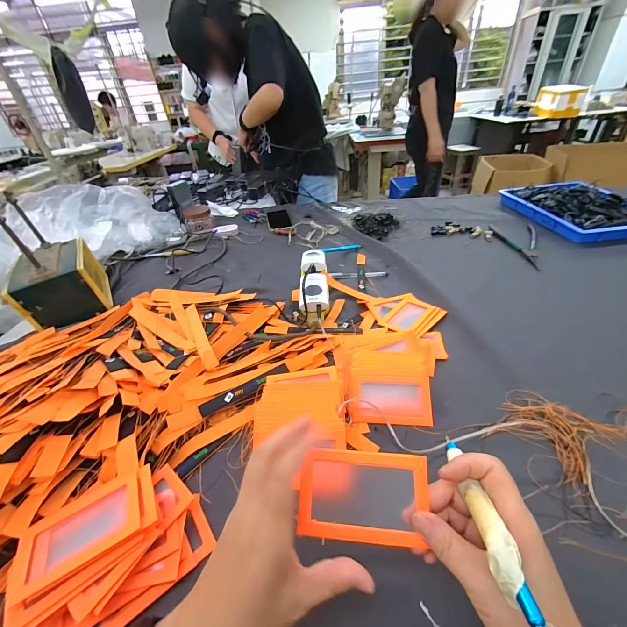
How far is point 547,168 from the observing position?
206.1 centimetres

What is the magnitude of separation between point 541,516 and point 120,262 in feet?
3.182

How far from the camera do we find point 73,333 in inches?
21.99

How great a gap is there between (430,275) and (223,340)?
463mm

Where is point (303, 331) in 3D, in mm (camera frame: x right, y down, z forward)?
(-17, 33, 538)

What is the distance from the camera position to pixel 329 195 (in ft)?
3.675

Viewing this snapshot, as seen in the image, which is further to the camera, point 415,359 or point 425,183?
point 425,183

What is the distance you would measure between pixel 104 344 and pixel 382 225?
737mm

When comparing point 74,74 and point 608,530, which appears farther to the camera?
point 74,74

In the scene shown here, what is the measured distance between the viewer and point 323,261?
0.653 metres

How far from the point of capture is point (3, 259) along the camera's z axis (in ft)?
2.289

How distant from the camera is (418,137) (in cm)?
172.6

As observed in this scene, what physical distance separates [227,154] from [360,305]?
4.055 feet

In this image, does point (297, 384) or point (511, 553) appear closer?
point (511, 553)

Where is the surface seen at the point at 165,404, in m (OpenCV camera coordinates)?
(-0.196, 0.121, 0.390)

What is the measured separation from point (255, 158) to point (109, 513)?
3.973 ft

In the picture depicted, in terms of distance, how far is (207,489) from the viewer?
34.4 cm

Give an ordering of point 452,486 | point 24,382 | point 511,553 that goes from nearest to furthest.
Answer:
point 511,553, point 452,486, point 24,382

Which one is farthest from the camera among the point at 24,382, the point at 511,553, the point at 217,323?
the point at 217,323

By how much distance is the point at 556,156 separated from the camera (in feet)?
6.837

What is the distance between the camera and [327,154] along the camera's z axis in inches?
43.49

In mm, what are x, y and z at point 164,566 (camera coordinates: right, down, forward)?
(-140, 237, 276)

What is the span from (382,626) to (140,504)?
0.245m
